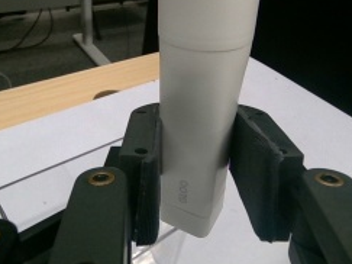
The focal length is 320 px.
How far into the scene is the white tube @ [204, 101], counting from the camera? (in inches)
approximately 3.5 inches
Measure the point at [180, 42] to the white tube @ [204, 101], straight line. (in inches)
approximately 0.7 inches
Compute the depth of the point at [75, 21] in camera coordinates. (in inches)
approximately 78.8 inches
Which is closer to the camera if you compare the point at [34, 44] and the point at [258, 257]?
the point at [258, 257]
